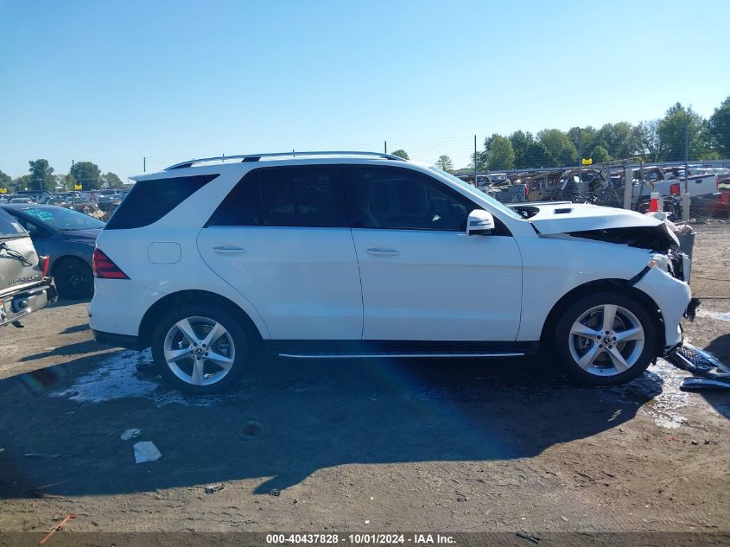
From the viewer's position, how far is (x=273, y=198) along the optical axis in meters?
4.93

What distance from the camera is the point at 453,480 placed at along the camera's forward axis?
11.6 ft

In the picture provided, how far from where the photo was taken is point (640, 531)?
9.76 feet

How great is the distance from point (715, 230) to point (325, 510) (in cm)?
1676

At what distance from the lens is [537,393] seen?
189 inches

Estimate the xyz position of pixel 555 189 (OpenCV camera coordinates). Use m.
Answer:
(7.26, -3.19, 22.12)

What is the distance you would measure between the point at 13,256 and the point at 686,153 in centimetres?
2502

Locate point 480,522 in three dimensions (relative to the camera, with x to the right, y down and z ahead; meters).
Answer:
(0.62, 1.33, 3.11)

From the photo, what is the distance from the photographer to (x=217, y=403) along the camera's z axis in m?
4.84

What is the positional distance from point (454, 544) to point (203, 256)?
9.86 feet

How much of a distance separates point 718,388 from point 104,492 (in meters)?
4.62

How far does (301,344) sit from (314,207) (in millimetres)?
1150

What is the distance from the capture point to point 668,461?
12.1 ft

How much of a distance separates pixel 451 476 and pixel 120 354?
4234 millimetres

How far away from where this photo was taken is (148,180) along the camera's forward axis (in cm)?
507

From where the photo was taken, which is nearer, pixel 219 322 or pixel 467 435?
pixel 467 435

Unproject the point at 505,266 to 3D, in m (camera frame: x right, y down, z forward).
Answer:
(1.13, -0.06, 4.65)

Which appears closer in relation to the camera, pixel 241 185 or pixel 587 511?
pixel 587 511

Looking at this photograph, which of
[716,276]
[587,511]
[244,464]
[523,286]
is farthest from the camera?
[716,276]

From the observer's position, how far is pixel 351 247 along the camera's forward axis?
471cm

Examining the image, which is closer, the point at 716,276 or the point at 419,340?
the point at 419,340

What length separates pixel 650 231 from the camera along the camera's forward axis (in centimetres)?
485

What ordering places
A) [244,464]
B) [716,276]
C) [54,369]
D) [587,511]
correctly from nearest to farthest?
[587,511] → [244,464] → [54,369] → [716,276]
